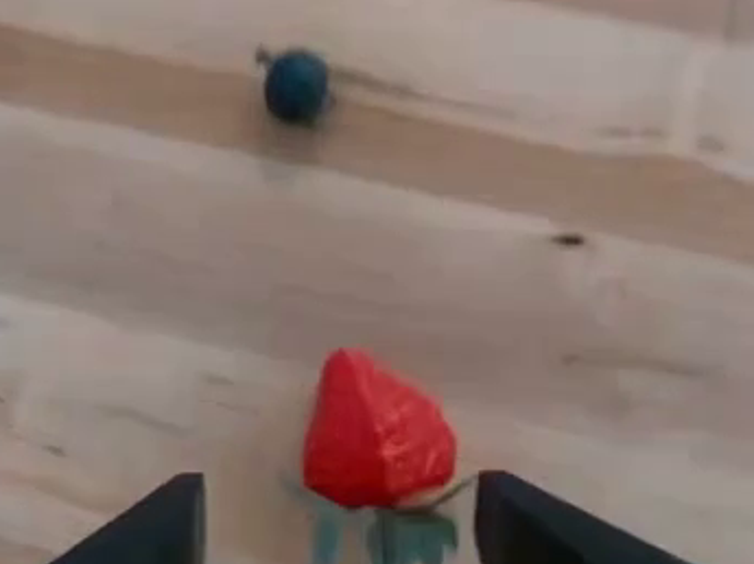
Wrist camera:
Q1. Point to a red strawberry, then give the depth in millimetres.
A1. (x=379, y=431), 137 mm

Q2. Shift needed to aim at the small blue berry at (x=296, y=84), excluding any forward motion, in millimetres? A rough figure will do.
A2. Left: 8 mm, up: 62 mm

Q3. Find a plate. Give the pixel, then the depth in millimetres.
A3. There isn't a plate in this view.

